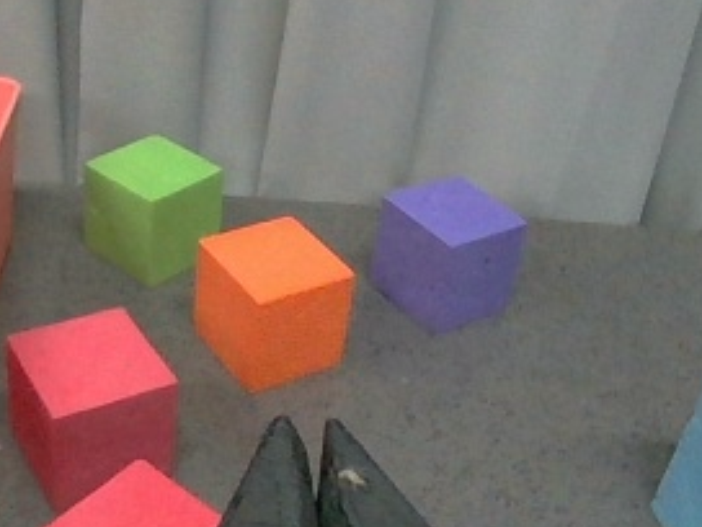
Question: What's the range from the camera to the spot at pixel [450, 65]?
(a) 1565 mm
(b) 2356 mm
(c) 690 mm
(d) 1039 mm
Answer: (c) 690 mm

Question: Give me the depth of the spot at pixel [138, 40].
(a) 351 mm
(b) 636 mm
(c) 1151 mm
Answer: (b) 636 mm

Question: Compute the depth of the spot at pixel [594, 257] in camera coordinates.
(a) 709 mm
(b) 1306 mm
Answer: (a) 709 mm

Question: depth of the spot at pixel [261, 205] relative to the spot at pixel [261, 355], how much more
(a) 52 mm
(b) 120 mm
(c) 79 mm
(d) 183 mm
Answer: (d) 183 mm

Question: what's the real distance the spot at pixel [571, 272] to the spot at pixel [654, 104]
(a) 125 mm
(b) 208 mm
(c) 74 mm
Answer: (a) 125 mm

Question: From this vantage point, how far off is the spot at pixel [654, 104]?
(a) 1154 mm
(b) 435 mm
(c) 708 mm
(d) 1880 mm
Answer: (c) 708 mm

